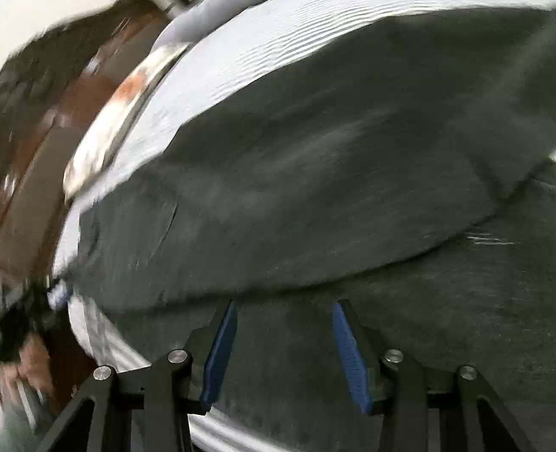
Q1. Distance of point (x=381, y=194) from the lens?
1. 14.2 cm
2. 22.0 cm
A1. 1

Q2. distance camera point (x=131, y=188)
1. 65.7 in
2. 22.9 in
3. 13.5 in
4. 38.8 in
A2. 3

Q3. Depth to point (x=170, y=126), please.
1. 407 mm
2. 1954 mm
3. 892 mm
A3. 1

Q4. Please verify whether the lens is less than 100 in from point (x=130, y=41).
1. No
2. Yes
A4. 2

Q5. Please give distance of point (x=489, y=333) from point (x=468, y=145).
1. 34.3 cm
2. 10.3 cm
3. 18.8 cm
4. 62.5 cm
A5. 2

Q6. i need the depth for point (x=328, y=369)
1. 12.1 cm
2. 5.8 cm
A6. 1

